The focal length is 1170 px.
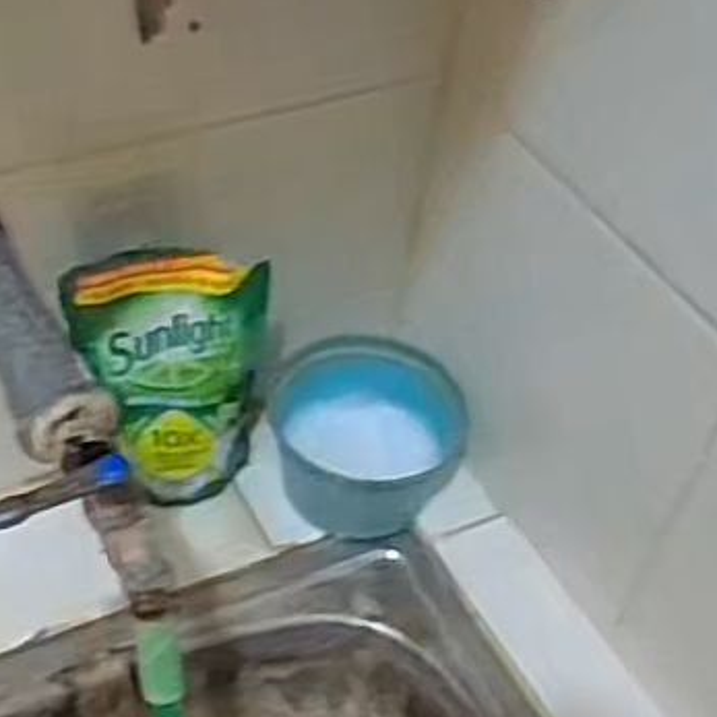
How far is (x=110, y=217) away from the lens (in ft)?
1.836

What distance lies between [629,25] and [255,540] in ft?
1.117

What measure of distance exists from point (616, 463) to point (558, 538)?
0.202ft

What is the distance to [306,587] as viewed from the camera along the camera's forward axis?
66.6 cm

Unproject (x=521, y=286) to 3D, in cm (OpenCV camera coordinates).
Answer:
(9.6, -4.2, 69.2)

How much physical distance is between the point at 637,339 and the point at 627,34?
195mm

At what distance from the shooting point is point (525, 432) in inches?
27.96

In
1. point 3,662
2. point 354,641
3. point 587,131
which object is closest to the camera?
point 587,131

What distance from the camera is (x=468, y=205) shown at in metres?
0.689

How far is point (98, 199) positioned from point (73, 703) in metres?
0.265

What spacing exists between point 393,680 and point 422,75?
1.114 feet

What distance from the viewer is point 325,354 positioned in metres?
0.724

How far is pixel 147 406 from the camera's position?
2.078 ft

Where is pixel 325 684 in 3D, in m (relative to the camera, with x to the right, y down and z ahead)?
(-0.020, 0.196, 0.694)

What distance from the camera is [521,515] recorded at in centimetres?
71.5

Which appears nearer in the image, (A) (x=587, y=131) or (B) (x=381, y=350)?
(A) (x=587, y=131)

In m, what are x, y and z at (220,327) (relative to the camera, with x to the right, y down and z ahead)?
(-0.072, -0.016, 0.604)

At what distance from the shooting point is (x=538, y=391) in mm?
704

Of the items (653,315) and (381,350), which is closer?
(653,315)

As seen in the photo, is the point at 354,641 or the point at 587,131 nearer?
the point at 587,131

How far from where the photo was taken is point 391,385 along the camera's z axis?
72.6 cm

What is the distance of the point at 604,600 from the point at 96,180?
37.5 cm

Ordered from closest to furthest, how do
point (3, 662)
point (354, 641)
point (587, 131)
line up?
point (587, 131) < point (3, 662) < point (354, 641)
